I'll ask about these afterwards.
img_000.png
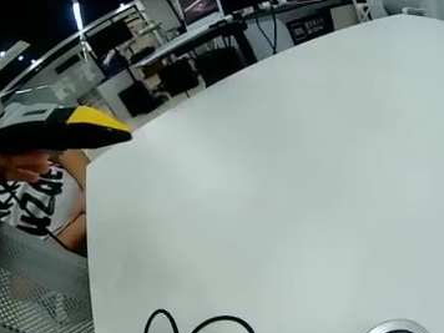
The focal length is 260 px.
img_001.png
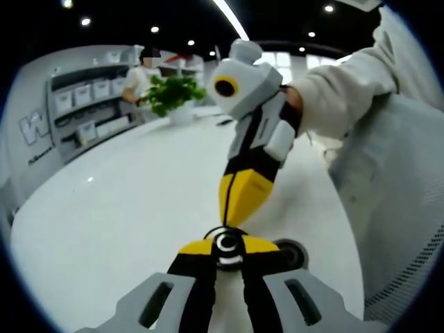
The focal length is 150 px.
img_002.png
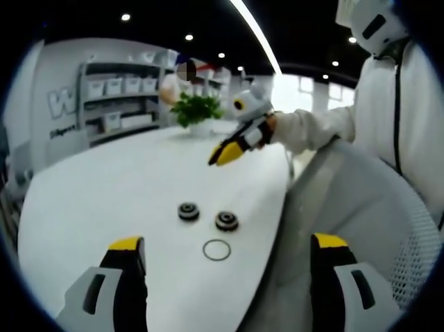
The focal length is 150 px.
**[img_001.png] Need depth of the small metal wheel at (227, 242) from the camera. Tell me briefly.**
That's 11.7 cm.

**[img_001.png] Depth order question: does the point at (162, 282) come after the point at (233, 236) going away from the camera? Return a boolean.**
false

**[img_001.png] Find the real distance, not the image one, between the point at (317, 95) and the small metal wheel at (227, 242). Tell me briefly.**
Approximately 19.7 cm.

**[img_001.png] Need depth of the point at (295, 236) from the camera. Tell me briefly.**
The point at (295, 236) sits about 13.5 cm away.

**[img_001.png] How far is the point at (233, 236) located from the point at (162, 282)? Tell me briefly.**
About 8.0 cm.

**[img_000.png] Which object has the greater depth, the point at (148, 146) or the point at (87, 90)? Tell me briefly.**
The point at (87, 90) is further away.

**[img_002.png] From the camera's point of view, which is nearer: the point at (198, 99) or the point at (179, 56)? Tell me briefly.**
Should be the point at (198, 99).

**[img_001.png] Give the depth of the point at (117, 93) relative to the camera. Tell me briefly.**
The camera is 152.7 cm from the point at (117, 93).

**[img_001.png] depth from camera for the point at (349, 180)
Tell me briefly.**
18.6 cm, roughly.

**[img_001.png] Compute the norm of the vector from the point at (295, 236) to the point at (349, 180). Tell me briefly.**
The distance is about 15.6 cm.

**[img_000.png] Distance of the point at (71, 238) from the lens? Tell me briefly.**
Somewhere near 53.8 cm.

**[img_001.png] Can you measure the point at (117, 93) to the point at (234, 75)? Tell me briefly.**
That's roughly 236.8 cm.

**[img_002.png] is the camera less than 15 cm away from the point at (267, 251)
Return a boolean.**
false

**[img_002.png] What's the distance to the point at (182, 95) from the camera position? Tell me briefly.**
About 84.9 cm from the camera.

